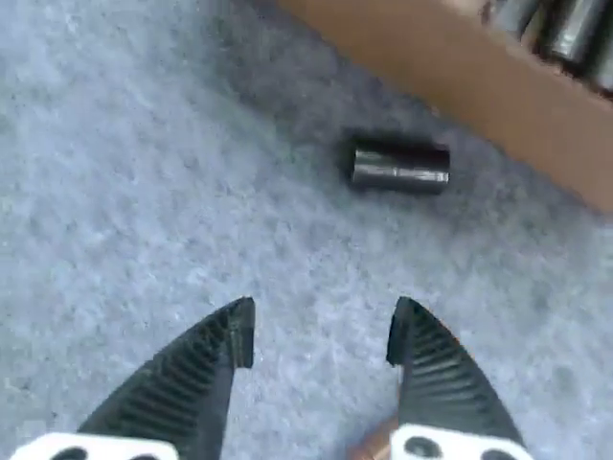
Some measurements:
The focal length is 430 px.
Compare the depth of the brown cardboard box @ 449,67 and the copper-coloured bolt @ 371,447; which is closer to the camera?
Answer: The brown cardboard box, by the look of it.
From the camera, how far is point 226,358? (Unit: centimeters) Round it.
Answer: I'd estimate 11 cm.
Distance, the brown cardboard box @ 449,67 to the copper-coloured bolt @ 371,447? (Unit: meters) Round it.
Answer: Around 0.14 m, point to point.
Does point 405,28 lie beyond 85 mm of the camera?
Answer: Yes.
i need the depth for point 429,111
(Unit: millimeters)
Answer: Estimated at 173 mm.
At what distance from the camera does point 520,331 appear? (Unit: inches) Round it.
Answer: Point 520,331 sits about 7 in away.
